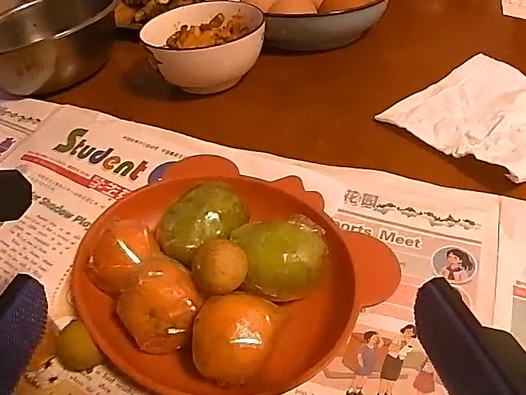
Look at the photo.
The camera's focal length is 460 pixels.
After a quarter turn clockwise, is the small brownish-green fruit near (218, 265) below or above the small green fruit near (77, 345)? Answer in JSON. Answer: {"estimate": "below"}
From the camera's view, which of right or left makes the statement 'the small green fruit near (77, 345) lies to the ___ of the small brownish-green fruit near (218, 265)' true? Answer in JSON. Answer: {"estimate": "left"}
Suppose the picture is drawn on a screen starting at its bottom row. Which shows up first, the small green fruit near (77, 345) or the small brownish-green fruit near (218, 265)? Answer in JSON. Answer: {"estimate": "the small green fruit"}
